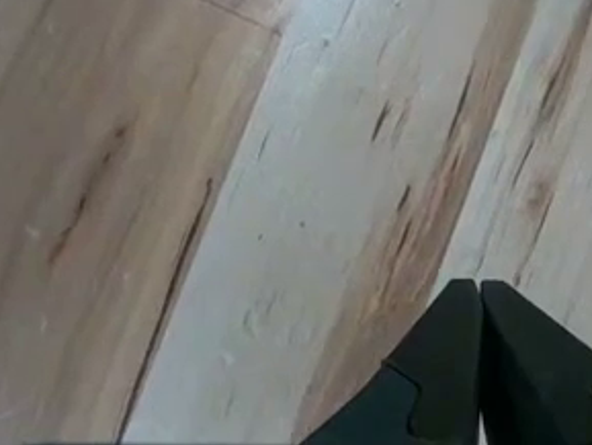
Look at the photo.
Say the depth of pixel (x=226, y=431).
12.3 cm.
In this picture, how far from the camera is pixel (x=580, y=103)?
12.9 cm.
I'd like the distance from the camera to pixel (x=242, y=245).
12.1 cm.
